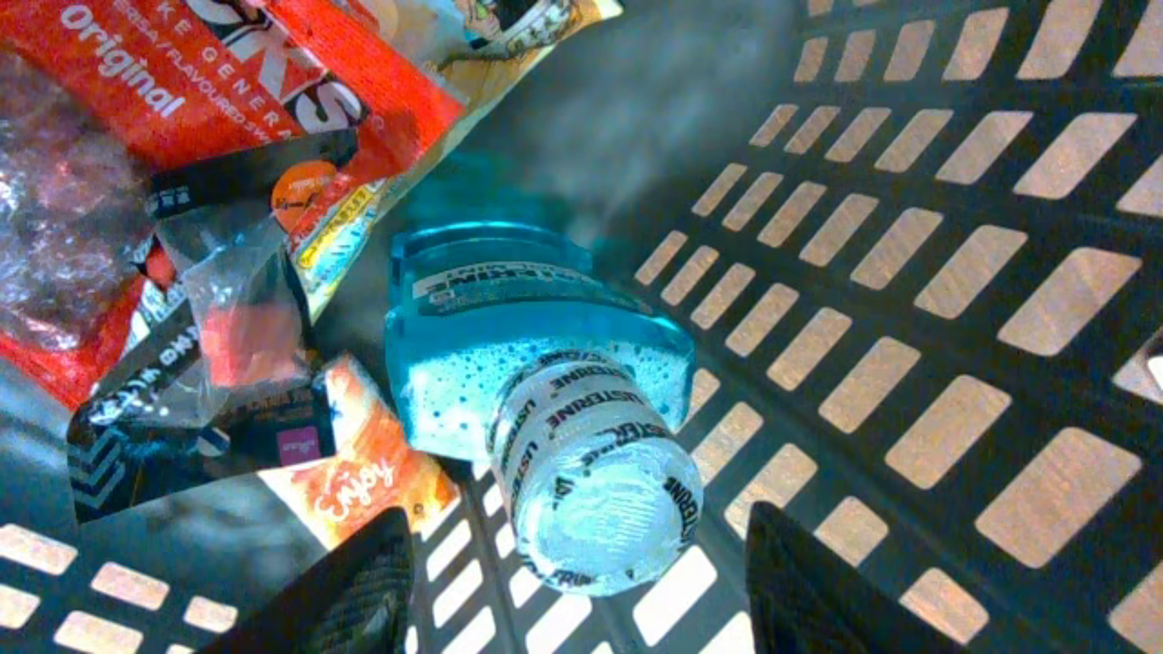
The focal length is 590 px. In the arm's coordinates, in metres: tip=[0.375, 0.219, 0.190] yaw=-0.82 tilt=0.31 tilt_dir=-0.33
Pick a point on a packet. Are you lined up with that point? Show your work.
Packet: pixel (377, 475)
Where the gripper would land: (563, 502)
Gap right in the image ~ -0.044 m
Gap up in the image ~ -0.063 m (as if seen from straight overhead; perspective puts the point's pixel above the landing spot)
Image right, in the arm's axes = (cos(yaw), sin(yaw)) = (cos(-0.82), sin(-0.82)) = (0.682, -0.731)
Image up, in the arm's axes = (-sin(yaw), cos(yaw)) = (0.731, 0.682)
Move = gap right * image right + gap up * image up = -0.044 * (0.682, -0.731) + (-0.063) * (0.731, 0.682) = (-0.076, -0.011) m
New position = tip + move = (0.375, 0.219) + (-0.076, -0.011) = (0.299, 0.208) m
Length of the move = sqrt((-0.076)**2 + (-0.011)**2) = 0.077 m
Lined up (within 0.02 m)? 0.077 >= 0.02, so no
